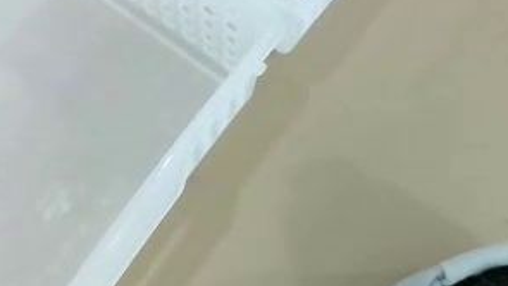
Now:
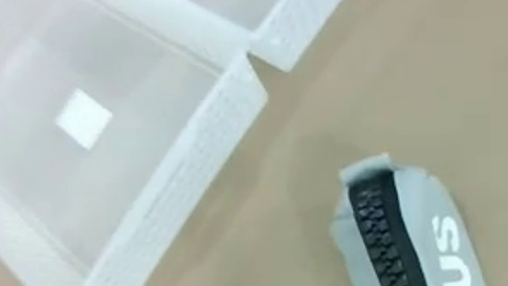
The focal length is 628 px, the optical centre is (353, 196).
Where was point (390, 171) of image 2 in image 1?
out of view
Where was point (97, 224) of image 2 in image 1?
out of view
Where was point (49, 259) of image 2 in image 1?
out of view
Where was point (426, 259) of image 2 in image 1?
out of view
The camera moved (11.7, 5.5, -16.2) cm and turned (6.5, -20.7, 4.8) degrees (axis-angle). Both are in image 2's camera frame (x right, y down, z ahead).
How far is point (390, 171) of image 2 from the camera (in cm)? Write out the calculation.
Same point in image 1: out of view, so can't triangulate
Depth by eye ≈ 34.3 cm
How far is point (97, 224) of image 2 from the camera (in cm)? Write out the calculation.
Same point in image 1: out of view, so can't triangulate
Depth by eye ≈ 45.6 cm
